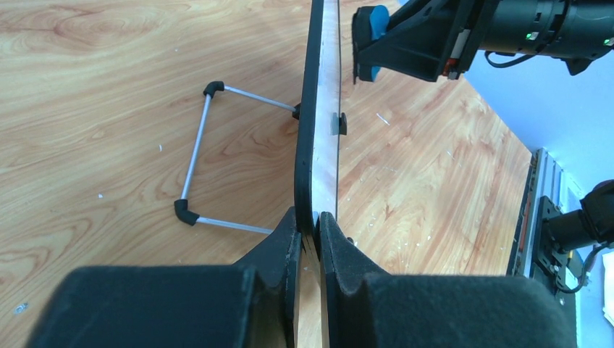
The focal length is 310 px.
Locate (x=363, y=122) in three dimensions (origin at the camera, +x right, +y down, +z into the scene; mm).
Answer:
(72, -79, 448)

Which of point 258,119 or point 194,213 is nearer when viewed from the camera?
point 194,213

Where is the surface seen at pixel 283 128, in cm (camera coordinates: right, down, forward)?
(-3.4, -5.7, 36.5)

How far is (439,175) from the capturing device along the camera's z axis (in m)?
0.487

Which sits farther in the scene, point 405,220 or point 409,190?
point 409,190

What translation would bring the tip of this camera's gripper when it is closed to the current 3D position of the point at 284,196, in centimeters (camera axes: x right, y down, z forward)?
(-2.8, 0.1, 17.5)

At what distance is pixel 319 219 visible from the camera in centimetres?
12.5

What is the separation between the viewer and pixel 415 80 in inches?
23.34

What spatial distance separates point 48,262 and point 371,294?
0.835 ft

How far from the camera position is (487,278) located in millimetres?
34

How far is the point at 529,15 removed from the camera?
0.807ft

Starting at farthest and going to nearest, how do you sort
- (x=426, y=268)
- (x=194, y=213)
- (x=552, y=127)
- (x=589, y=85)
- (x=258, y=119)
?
(x=552, y=127) → (x=589, y=85) → (x=426, y=268) → (x=258, y=119) → (x=194, y=213)

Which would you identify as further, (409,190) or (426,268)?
(409,190)

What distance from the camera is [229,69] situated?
1.194ft

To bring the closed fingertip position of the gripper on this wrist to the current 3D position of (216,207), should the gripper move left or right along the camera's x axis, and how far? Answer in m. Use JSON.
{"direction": "left", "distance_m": 0.086}

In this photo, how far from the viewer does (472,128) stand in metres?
0.625

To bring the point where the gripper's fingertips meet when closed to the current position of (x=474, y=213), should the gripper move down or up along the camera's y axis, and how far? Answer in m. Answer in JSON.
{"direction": "down", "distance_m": 0.038}

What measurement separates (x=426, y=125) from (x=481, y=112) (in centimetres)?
23.9

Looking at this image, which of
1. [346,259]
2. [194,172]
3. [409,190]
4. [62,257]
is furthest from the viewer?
[409,190]

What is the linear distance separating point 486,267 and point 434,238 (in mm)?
103

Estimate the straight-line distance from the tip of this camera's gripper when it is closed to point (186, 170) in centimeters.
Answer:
17.7

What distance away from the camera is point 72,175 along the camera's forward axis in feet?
0.769

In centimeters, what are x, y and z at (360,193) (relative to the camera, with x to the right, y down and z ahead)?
(5.9, 2.0, 38.1)

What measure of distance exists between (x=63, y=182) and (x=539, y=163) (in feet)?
2.894

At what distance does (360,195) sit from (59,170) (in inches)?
11.42

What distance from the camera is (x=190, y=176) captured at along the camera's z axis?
0.279 m

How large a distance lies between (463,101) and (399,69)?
0.427 m
